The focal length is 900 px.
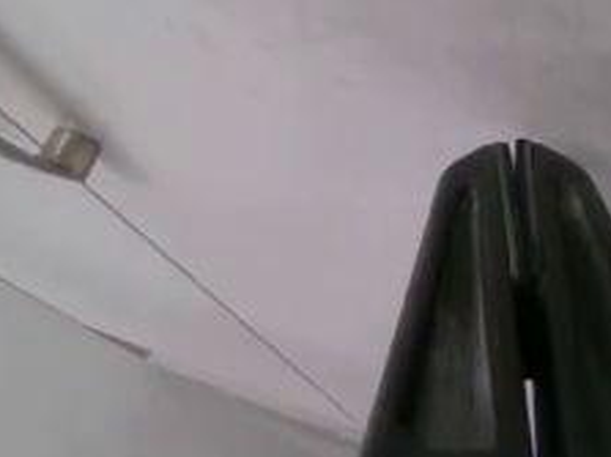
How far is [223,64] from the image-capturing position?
17.8 centimetres

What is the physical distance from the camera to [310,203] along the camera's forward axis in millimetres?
233

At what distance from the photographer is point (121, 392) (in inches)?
38.47

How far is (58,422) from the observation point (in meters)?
0.987

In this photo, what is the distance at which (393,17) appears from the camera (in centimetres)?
13.5

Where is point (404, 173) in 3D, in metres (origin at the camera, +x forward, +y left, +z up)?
(0.188, -0.021, 0.012)

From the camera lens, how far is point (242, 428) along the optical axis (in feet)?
3.066

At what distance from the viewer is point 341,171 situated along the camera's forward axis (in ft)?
0.669

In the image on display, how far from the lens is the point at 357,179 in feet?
0.663

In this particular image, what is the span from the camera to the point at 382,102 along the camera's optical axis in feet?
0.536
